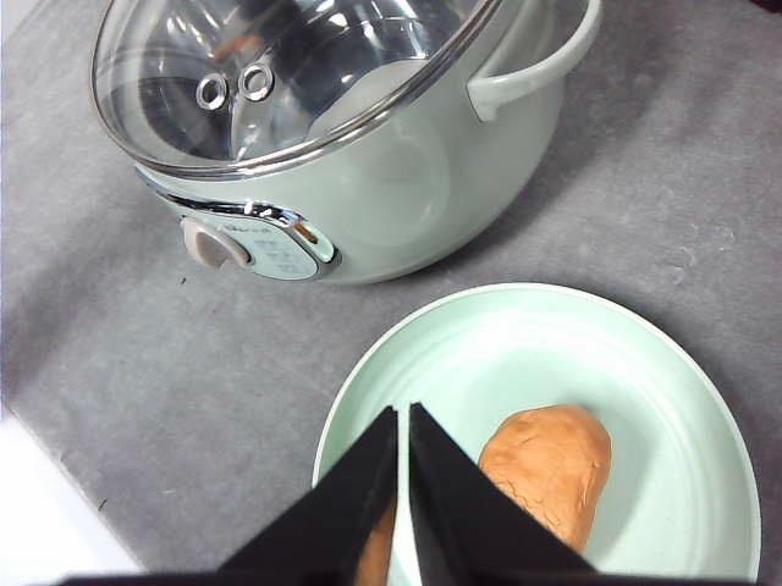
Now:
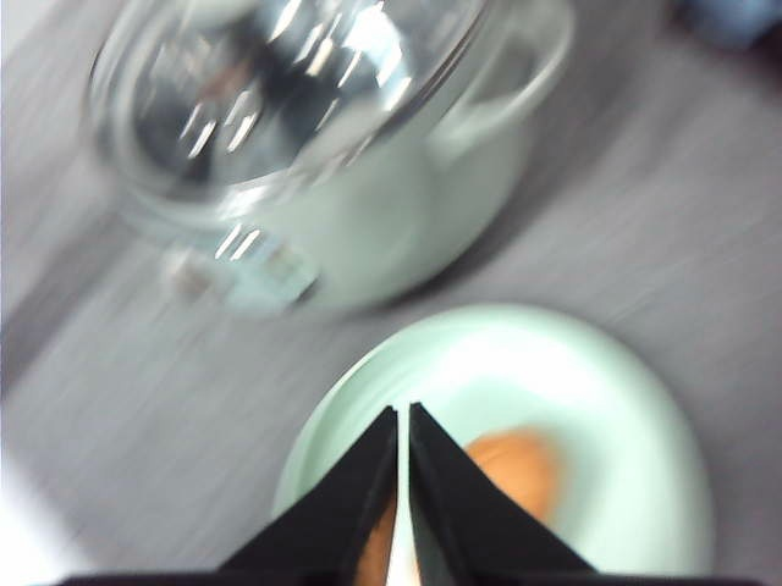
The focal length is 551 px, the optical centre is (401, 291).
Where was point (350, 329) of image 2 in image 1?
[374, 301]
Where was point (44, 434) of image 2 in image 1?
[65, 404]
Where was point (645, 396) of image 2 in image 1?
[693, 374]
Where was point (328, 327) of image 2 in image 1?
[351, 299]
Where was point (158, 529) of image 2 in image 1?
[180, 502]
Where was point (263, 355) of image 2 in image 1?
[285, 328]
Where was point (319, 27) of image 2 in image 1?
out of view
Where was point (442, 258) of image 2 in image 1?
[474, 226]
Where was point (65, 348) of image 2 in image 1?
[84, 318]
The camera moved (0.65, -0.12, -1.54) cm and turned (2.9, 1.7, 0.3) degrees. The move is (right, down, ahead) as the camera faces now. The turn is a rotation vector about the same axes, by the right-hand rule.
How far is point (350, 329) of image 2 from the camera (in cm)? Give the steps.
Same point in image 1: (374, 301)
Lens distortion: small
With the camera's turn undone = (374, 301) rotated by (-2.9, -1.7, -0.3) degrees = (358, 329)
Shift in x = 358 - 350 = 8 px, too small to triangulate
Estimated depth ≈ 36.2 cm
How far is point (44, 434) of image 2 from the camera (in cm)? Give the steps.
Same point in image 1: (65, 404)
Lens distortion: small
With the camera's turn undone = (65, 404) rotated by (-2.9, -1.7, -0.3) degrees = (39, 438)
Shift in x = 39 - 44 = -5 px, too small to triangulate
Estimated depth ≈ 40.6 cm
